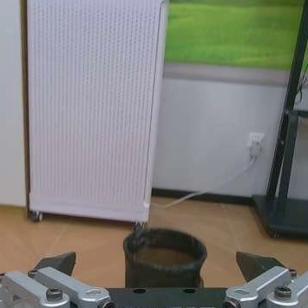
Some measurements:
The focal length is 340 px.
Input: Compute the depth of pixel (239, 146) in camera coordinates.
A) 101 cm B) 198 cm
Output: B) 198 cm
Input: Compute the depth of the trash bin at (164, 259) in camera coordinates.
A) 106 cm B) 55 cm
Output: A) 106 cm
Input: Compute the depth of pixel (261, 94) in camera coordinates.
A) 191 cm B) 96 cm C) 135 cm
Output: A) 191 cm
